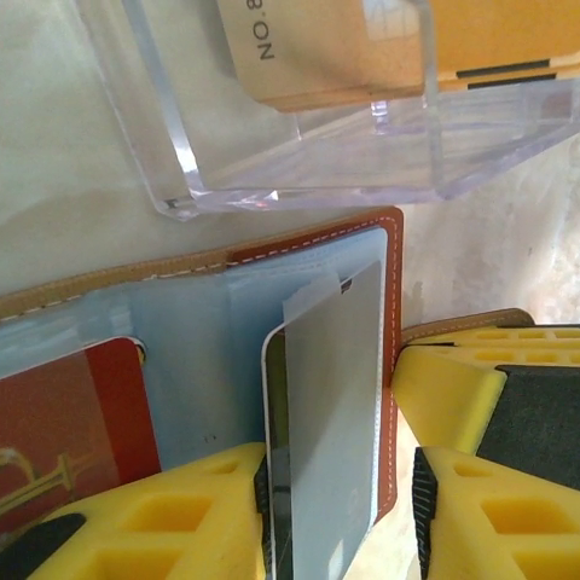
- the red credit card at (51,423) depth: 6.7 centimetres
- fingertip move to the dark credit card at (278,417) (L/R, U/D, F/B): 1.4 centimetres to the left, 0.9 centimetres up, 0.4 centimetres forward
- the red credit card at (51,423) sideways correction: 4.3 centimetres to the left
